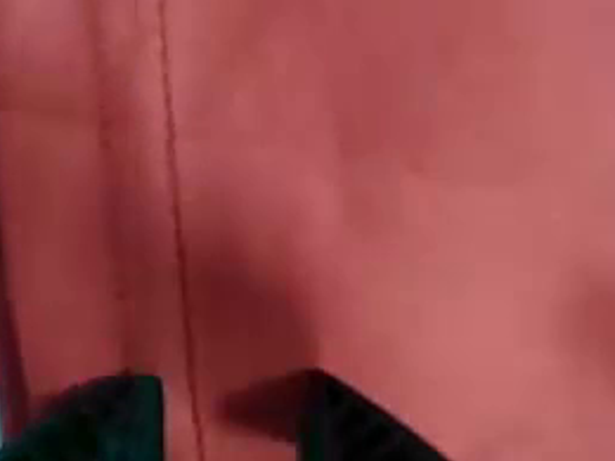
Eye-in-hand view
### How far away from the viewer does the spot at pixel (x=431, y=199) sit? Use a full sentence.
The spot at pixel (x=431, y=199) has a depth from the camera of 13 cm.

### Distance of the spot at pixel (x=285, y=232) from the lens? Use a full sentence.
Relative to the camera, the spot at pixel (x=285, y=232) sits at a depth of 13 cm.

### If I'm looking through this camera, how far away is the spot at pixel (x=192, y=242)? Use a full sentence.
The distance between the lens and the spot at pixel (x=192, y=242) is 12 cm.

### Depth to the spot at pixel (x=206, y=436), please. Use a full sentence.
In camera coordinates, the spot at pixel (x=206, y=436) has a depth of 13 cm.

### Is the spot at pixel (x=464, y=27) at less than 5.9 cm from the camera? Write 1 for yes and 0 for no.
0

